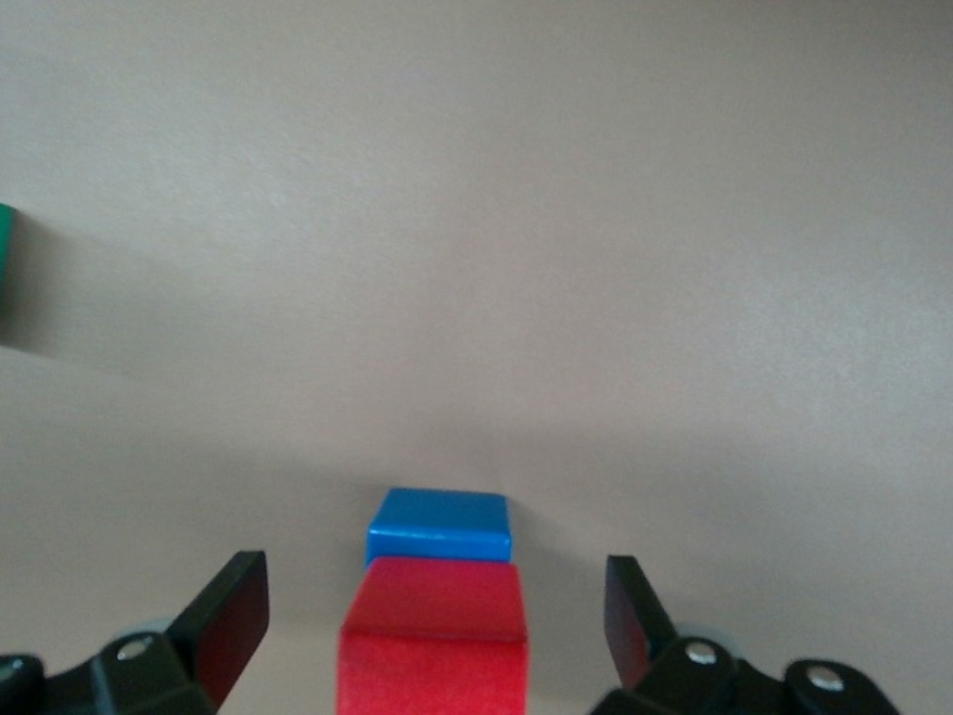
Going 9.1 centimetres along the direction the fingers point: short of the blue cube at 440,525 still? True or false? False
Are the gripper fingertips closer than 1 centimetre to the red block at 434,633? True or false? False
